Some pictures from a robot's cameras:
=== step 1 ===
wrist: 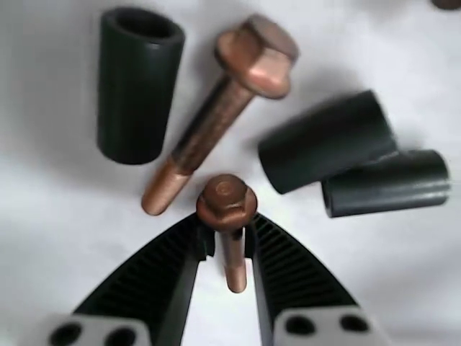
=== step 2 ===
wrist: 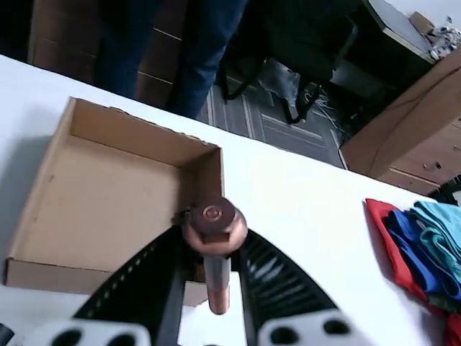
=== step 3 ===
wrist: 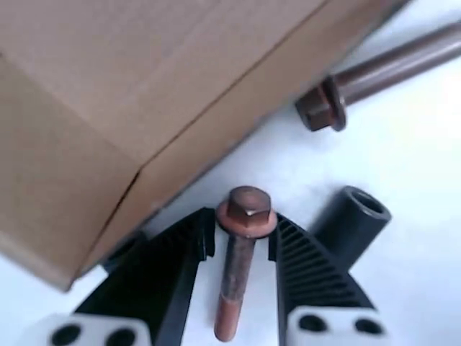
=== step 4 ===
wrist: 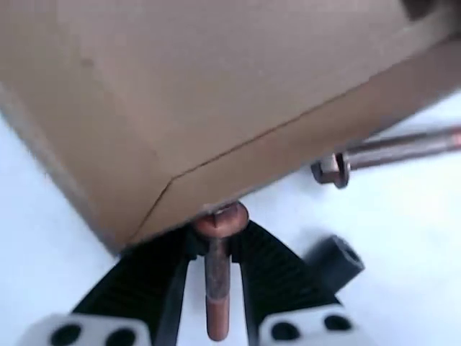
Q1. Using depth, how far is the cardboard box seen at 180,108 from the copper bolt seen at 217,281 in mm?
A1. approximately 73mm

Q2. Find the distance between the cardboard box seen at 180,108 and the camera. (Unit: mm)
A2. approximately 139mm

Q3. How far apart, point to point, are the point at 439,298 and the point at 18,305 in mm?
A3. approximately 214mm

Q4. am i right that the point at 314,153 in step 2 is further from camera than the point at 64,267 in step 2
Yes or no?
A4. yes

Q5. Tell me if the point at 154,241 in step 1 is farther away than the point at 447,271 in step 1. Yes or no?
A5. no

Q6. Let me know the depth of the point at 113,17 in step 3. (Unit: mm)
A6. approximately 101mm

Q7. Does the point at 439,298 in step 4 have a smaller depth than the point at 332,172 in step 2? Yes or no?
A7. yes

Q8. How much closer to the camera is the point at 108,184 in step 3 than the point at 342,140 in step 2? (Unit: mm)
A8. 2201mm

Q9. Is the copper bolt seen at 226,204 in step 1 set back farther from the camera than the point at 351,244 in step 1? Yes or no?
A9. no

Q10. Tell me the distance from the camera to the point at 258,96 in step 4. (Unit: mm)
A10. approximately 135mm

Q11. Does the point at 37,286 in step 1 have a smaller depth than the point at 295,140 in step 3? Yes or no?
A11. no

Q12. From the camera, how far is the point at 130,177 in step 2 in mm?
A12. approximately 352mm

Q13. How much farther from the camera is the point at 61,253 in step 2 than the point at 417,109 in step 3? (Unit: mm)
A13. 156mm

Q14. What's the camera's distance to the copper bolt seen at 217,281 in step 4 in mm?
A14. approximately 131mm

